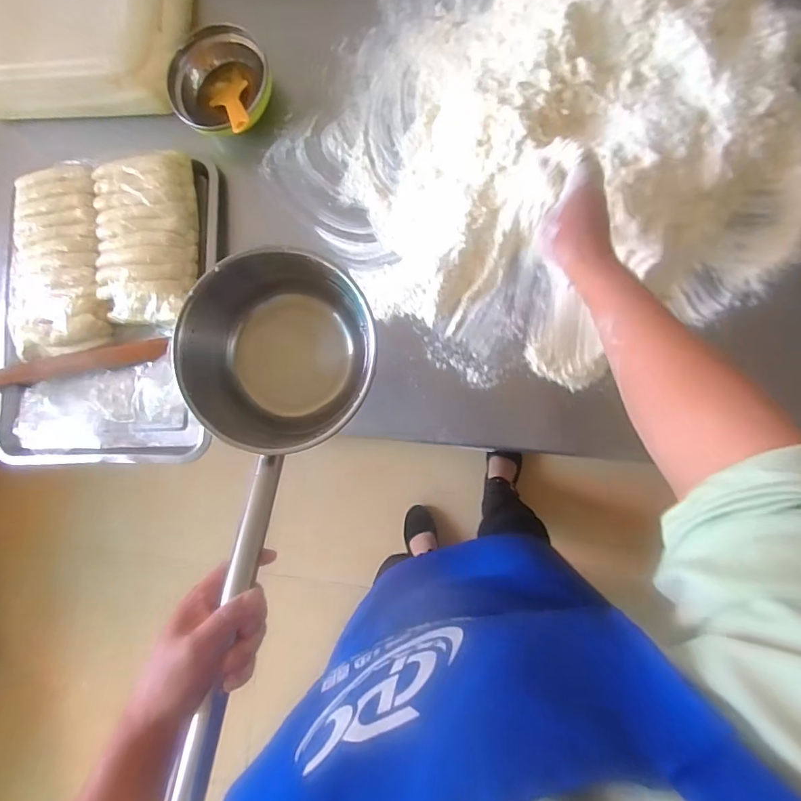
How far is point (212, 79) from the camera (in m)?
0.608
